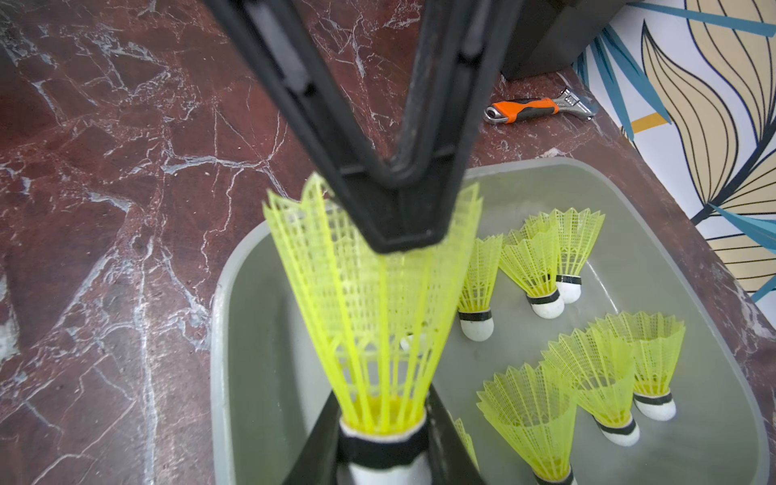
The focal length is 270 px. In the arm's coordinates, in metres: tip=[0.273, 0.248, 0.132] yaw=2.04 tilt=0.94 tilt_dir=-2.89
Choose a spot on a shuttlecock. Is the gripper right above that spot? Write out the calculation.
Shuttlecock: at (526, 403)
Where the gripper would land: (383, 394)
Offset right in the picture ≈ 0.150 m
Offset up in the picture ≈ -0.011 m
Picture right, in the arm's axes = (cos(yaw), sin(yaw)) = (cos(2.04), sin(2.04)) = (-0.452, 0.892)
Picture up, in the arm's axes = (-sin(yaw), cos(yaw)) = (-0.892, -0.452)
Move = offset right × picture right + offset up × picture up = 0.150 × (-0.452, 0.892) + (-0.011) × (-0.892, -0.452) = (-0.058, 0.139) m
Target = tip + move = (0.273, 0.248) + (-0.058, 0.139) = (0.215, 0.387) m
Distance to move = √((-0.058)² + 0.139²) = 0.151 m
Lined up (within 0.02 m)? 0.151 ≥ 0.02, so no
